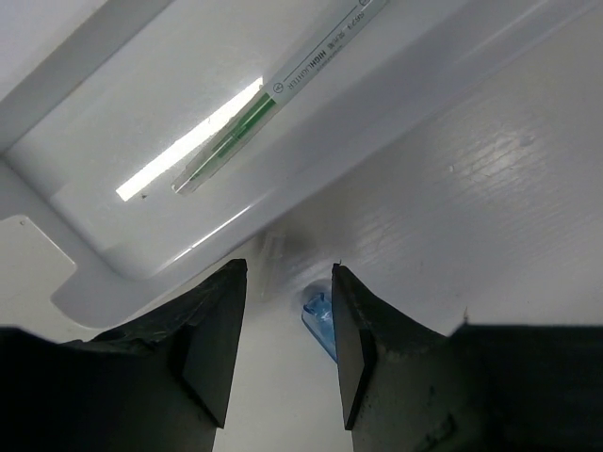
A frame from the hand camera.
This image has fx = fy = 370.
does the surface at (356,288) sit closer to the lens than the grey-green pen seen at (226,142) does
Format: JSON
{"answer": true}
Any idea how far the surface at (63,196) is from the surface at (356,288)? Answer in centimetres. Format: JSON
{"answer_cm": 13.0}
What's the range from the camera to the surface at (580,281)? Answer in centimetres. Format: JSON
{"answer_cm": 17.3}
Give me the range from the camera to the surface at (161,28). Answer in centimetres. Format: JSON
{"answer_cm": 13.4}
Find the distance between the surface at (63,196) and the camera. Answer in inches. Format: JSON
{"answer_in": 6.1}
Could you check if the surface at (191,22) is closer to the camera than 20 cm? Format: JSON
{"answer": true}
